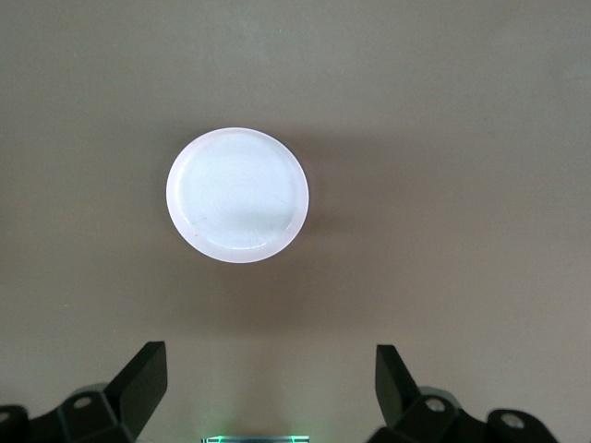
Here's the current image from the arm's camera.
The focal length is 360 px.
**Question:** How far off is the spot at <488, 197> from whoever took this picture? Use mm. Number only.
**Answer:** 507

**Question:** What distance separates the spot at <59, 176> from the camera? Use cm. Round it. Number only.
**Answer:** 46

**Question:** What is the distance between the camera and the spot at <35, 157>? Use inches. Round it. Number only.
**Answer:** 18

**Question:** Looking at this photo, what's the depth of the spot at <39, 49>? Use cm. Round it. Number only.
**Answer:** 41

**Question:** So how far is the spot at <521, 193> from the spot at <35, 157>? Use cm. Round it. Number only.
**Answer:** 66

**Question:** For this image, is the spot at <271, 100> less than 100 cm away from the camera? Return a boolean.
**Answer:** true

